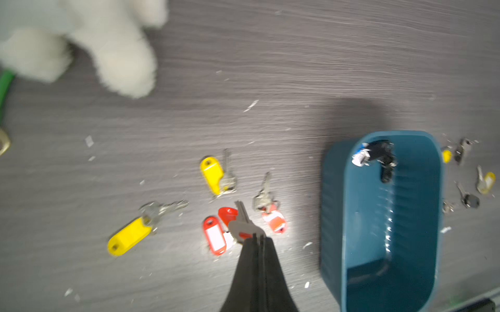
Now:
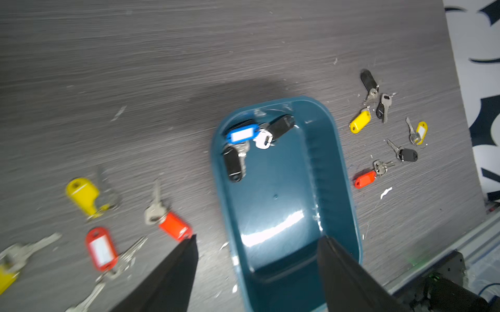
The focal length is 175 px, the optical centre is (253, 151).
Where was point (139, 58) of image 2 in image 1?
[276, 58]
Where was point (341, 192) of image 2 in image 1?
[428, 225]
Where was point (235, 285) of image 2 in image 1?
[307, 282]
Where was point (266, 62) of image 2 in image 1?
[376, 85]
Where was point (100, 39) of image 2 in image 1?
[249, 33]
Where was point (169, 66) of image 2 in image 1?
[298, 71]
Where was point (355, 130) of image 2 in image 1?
hidden
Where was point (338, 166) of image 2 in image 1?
[432, 200]
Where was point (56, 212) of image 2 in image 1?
[187, 182]
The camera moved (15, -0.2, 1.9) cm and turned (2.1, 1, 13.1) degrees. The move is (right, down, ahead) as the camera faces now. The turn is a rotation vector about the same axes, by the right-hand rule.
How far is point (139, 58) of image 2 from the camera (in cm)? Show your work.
Same point in image 1: (276, 58)
Lens distortion: small, but non-square pixels can throw off triangulation
Depth by eye ≈ 22.7 cm
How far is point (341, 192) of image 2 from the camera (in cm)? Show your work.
Same point in image 1: (428, 225)
Lens distortion: small
Without the rotation = (428, 225) rotated by (-2.1, -1, -13.1) degrees = (437, 190)
Parallax in x = 437 − 341 = 96 px
Pixels from centre = 437 − 253 = 184 px
Depth = (focal length × move right − pixels from centre × move ahead) / parallax = (175 × 15 − 184 × 1.9) / 96 = (2625 − 349.6) / 96 = 2275.4 / 96 = 23.7 cm
